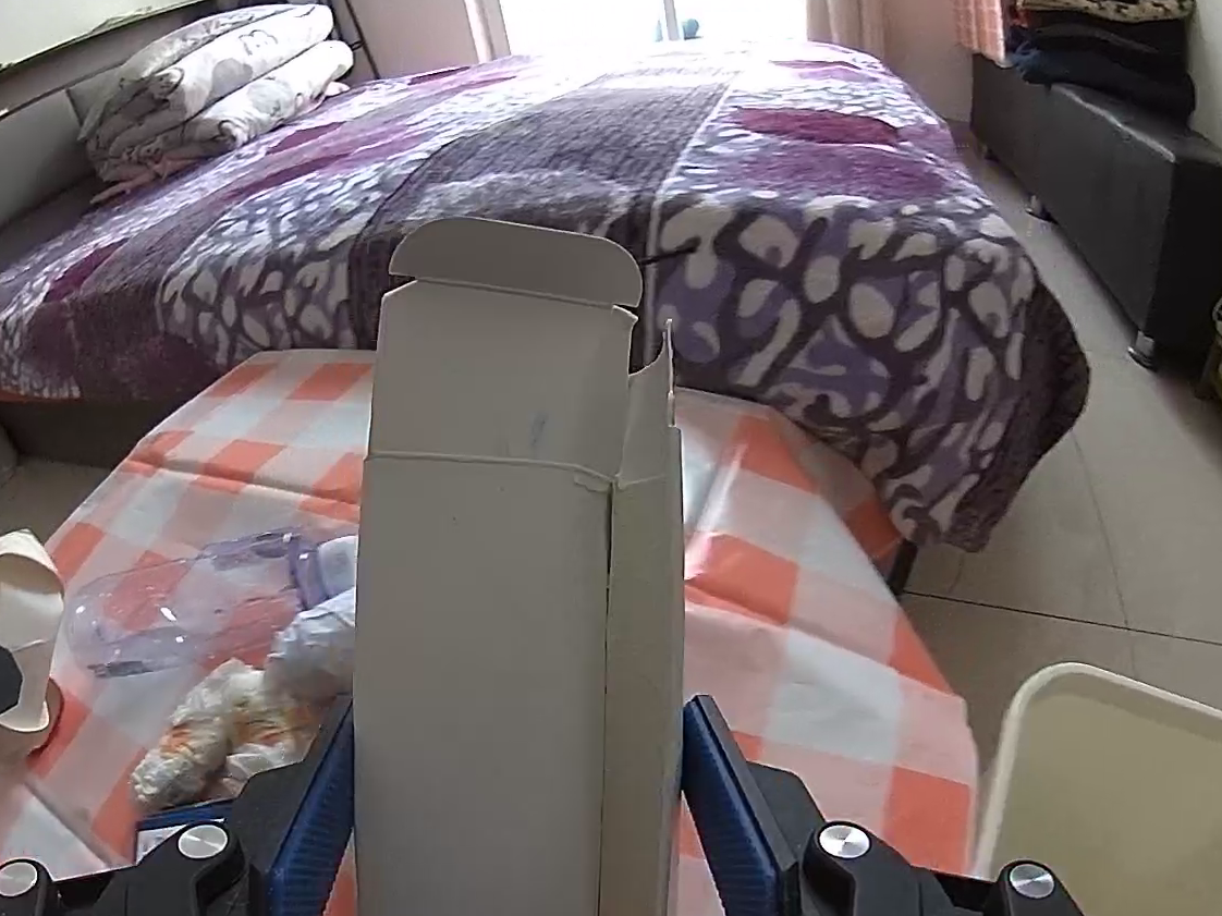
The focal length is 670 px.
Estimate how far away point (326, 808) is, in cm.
9.1
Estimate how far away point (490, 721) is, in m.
0.119
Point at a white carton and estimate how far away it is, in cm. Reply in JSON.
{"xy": [518, 560], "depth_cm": 12.6}
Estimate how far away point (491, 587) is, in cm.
12.4
